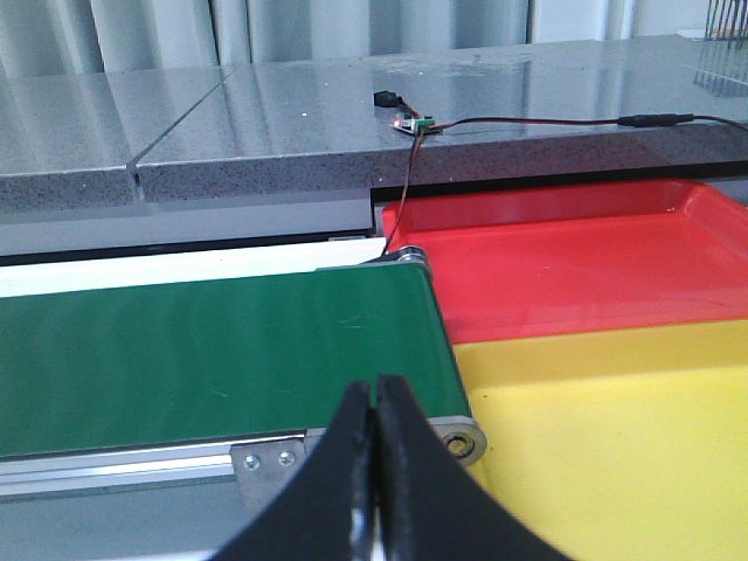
Q: how far forward must the claw go to be level with the yellow tray located at (x=616, y=429)
Answer in a sentence.
A: That'd be 18.7 centimeters.
Q: how far forward must the claw go to be level with the green conveyor belt located at (x=229, y=357)
Answer in a sentence.
A: That'd be 17.6 centimeters.
Q: On which side, left or right, of the fingers is the green conveyor belt located at (x=229, y=357)? Answer in a sentence.
A: That's left.
